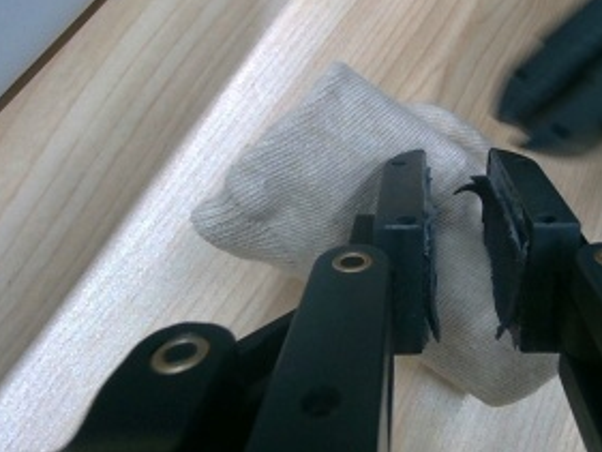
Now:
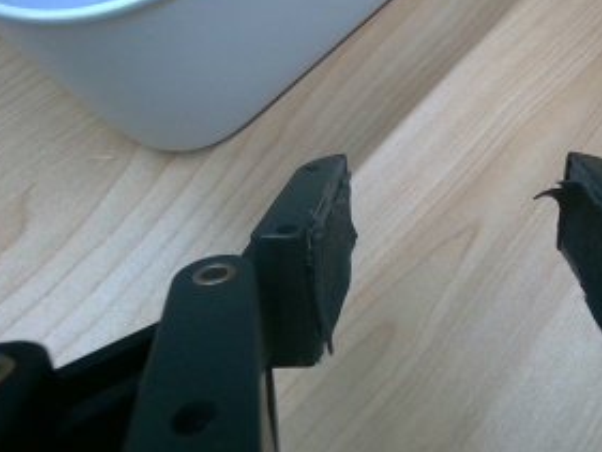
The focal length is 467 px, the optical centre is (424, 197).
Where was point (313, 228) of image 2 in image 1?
on the gripper
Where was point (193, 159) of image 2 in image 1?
out of view
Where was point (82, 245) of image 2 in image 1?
out of view
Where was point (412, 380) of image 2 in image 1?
out of view
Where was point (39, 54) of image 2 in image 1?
out of view
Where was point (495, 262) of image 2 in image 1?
out of view
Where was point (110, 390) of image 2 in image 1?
on the gripper
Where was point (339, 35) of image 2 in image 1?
out of view
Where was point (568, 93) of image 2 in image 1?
hidden
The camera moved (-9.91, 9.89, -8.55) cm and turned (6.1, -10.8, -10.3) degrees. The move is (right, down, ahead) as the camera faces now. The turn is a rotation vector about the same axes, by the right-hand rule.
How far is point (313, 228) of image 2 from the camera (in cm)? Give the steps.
Same point in image 1: it moves with the camera, so can't triangulate
Depth ≈ 8.1 cm
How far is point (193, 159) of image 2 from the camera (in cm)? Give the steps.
Same point in image 1: out of view, so can't triangulate
Depth ≈ 17.8 cm
